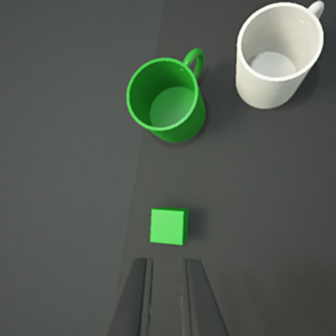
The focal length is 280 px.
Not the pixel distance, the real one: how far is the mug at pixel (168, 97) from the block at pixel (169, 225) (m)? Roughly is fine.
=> 0.19 m
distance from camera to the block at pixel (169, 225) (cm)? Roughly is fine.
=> 37 cm
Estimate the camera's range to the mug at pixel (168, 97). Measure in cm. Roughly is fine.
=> 43 cm
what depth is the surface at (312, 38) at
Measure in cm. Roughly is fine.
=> 31 cm
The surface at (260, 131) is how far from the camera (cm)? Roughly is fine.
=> 40 cm
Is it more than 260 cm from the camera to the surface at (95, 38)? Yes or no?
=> No
